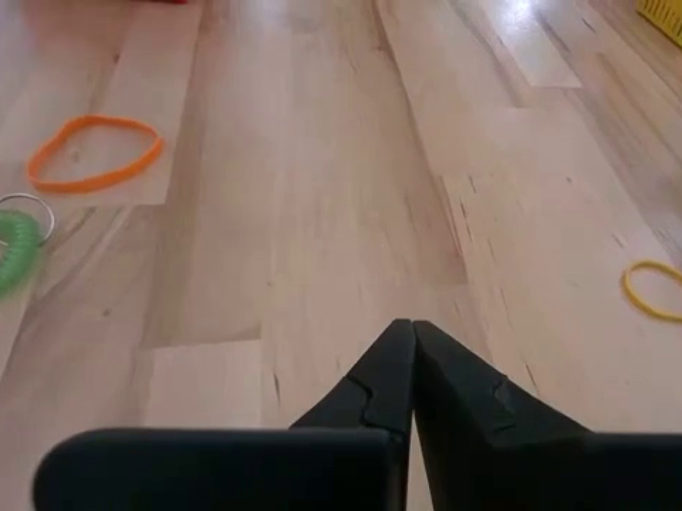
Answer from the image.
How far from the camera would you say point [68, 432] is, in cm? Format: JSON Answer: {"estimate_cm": 16.4}
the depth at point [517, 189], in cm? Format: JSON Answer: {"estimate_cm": 24.9}
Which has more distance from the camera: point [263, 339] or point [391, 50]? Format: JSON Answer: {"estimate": "point [391, 50]"}
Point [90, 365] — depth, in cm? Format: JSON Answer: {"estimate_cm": 17.9}
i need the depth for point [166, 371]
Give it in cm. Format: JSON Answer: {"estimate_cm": 17.8}
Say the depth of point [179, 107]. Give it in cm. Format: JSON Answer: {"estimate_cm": 28.1}
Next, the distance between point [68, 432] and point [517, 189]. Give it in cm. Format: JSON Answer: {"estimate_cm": 23.1}
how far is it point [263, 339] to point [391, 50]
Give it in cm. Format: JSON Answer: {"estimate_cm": 24.8}
